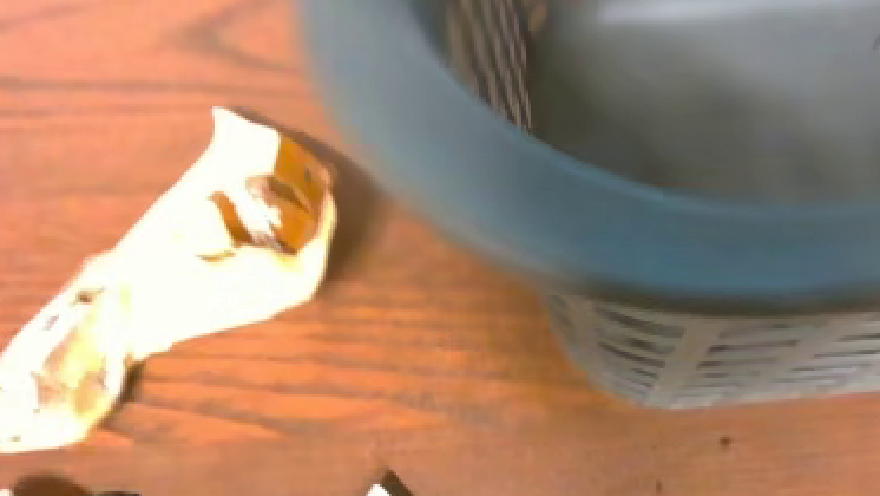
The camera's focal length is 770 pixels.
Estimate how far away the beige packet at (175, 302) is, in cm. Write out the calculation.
True size ≈ 18.4 cm
Opposite edges: (47, 448), (308, 152)
Size in the image = √((308 − 47)² + (448 − 152)²) = 395 px
Distance from the camera = focal length × true size ÷ size in the image = 770 × 18.4 ÷ 395 = 35.9 cm
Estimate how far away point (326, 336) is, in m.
0.392
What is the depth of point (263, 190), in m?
0.388
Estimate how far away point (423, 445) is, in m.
0.368
